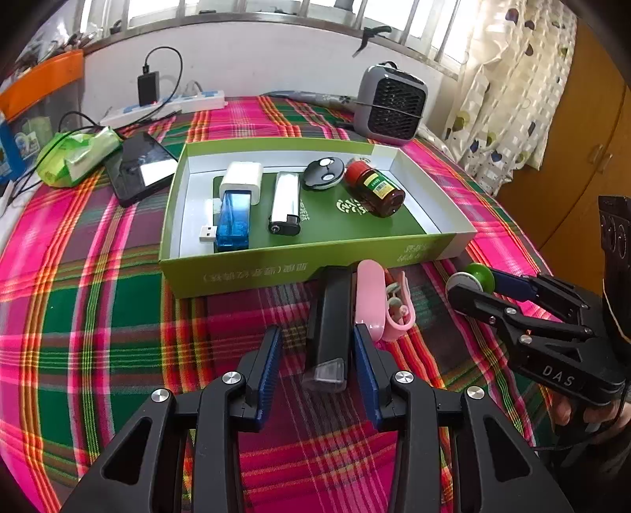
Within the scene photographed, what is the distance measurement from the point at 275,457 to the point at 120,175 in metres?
0.276

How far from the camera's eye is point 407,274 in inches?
7.03

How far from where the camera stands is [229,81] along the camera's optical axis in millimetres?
403

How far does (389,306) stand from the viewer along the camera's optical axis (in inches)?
5.56

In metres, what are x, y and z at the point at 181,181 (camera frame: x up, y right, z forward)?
(0.069, -0.107, 0.164)

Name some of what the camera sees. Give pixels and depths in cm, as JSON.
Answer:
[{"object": "brown bottle", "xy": [375, 187], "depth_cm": 19.9}]

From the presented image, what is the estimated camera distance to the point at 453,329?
0.154 metres

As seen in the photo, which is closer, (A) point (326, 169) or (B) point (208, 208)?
(B) point (208, 208)

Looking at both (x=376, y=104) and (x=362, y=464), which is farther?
(x=376, y=104)

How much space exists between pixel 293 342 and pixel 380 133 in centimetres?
34.5

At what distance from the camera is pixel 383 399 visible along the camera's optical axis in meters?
0.070

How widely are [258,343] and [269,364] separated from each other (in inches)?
1.59

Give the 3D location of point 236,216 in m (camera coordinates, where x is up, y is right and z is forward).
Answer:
(0.035, -0.053, 0.156)

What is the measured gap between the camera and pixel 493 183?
28.63 inches

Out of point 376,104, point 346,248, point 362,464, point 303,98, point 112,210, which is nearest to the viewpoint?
point 362,464

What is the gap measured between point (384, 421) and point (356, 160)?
21.9cm

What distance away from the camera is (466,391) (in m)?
0.064

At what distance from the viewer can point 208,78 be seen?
37.8cm
